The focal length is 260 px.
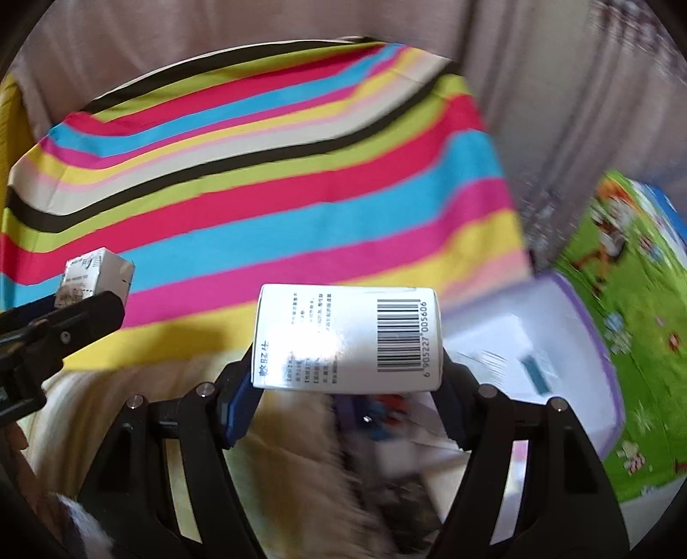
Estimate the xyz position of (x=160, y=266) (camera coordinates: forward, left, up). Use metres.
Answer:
(0.237, 0.204, 0.001)

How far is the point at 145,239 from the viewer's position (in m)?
0.257

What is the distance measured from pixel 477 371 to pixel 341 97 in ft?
1.687

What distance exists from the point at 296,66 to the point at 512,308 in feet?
2.116

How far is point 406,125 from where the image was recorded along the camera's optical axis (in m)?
0.332

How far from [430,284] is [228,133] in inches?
16.71

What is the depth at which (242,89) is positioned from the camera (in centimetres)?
46.2

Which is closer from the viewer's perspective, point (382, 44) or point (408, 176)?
point (408, 176)

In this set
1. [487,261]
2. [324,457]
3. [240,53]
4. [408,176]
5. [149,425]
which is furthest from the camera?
[240,53]

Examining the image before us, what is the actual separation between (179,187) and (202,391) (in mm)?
345

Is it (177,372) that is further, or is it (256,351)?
(177,372)

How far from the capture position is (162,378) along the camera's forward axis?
140 millimetres

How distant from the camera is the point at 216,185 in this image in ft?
1.030

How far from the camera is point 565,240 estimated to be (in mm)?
732

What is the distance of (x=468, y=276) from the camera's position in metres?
0.235

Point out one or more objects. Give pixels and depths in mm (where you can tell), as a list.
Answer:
- open green cartoon-printed box (623, 323)
- white barcode box (348, 340): 88 mm

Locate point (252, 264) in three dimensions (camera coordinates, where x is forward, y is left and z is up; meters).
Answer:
(0.246, 0.092, 0.004)

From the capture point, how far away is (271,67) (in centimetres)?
44.9
